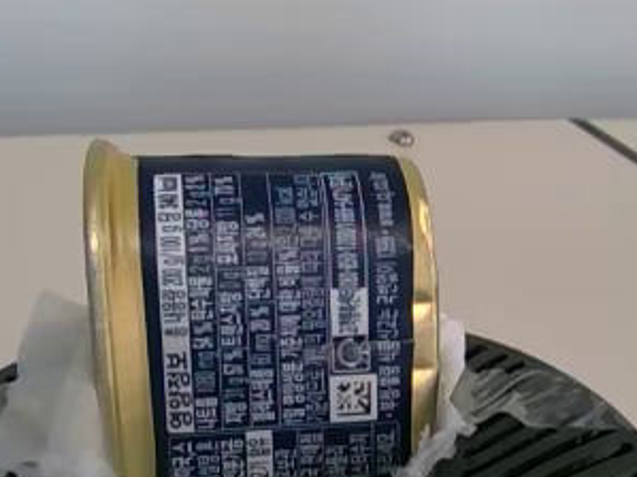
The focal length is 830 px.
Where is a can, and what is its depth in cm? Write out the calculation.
Location: (265, 286)
Edges: (109, 445), (432, 419)
Size in the image = sqrt((432 - 109)^2 + (445 - 419)^2) = 324 px
True size ≈ 4.2 cm
Distance = focal length * true size / size in the image = 830 * 4.2 / 324 = 10.8 cm
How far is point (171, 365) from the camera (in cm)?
10.4
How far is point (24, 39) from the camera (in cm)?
36.5
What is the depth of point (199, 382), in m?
0.105
